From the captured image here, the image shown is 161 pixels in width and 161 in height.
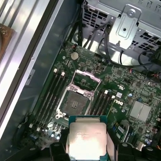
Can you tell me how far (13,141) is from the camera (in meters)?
0.287

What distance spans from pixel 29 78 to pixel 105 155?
167mm

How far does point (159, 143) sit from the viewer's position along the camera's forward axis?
12.39 inches

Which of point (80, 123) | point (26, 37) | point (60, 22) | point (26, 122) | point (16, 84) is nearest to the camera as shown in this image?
point (80, 123)

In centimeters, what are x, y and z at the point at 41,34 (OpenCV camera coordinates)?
(-5.6, -6.7, 19.4)

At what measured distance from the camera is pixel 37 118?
335mm

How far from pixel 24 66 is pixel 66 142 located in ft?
0.410

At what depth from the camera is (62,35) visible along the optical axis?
0.308 metres

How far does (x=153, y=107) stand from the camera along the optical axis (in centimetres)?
34.3

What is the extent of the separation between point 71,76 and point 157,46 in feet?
0.708

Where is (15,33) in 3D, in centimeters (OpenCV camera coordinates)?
(-18.1, -12.9, 36.7)

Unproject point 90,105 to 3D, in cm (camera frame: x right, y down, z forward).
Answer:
(2.6, 6.4, 33.8)

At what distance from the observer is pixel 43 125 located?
0.332 meters

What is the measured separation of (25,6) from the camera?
14.55 inches

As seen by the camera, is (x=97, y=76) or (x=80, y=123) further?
(x=97, y=76)

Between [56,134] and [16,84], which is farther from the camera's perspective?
[56,134]

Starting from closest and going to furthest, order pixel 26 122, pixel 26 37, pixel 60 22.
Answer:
1. pixel 60 22
2. pixel 26 122
3. pixel 26 37

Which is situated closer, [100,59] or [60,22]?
[60,22]

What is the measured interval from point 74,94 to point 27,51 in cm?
17.6

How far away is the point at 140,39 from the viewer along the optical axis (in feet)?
1.033

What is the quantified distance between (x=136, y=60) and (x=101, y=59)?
0.099m

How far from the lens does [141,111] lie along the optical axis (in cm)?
33.2

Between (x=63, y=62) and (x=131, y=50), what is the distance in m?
0.185
